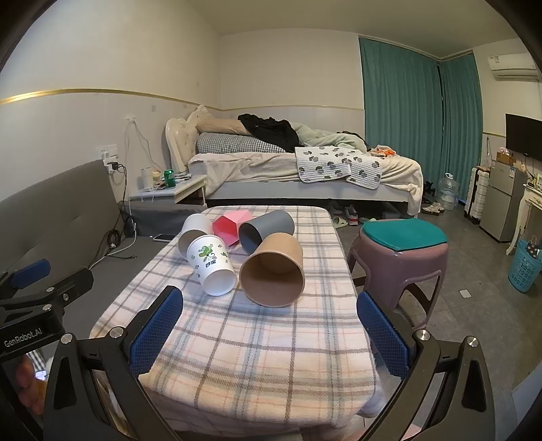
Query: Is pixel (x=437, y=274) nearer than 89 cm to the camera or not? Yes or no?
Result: Yes
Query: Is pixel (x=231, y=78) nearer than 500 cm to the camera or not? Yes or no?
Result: Yes
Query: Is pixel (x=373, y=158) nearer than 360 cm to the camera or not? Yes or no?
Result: Yes
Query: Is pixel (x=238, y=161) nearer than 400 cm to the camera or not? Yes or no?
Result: Yes
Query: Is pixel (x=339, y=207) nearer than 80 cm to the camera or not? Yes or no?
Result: No
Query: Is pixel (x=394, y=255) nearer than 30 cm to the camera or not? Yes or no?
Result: No
